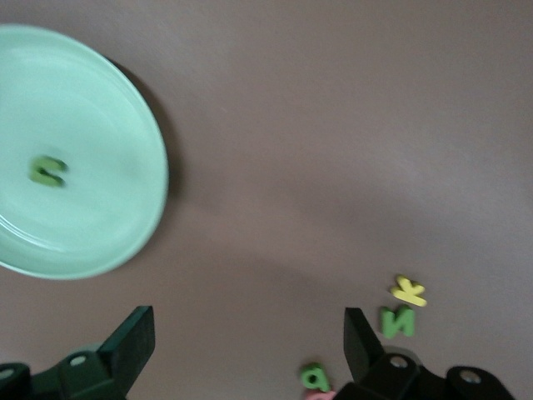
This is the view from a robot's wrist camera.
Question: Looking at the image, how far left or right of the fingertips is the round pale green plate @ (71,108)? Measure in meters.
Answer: Left by 0.154 m

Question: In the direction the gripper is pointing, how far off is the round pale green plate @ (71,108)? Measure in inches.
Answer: 4.4 in

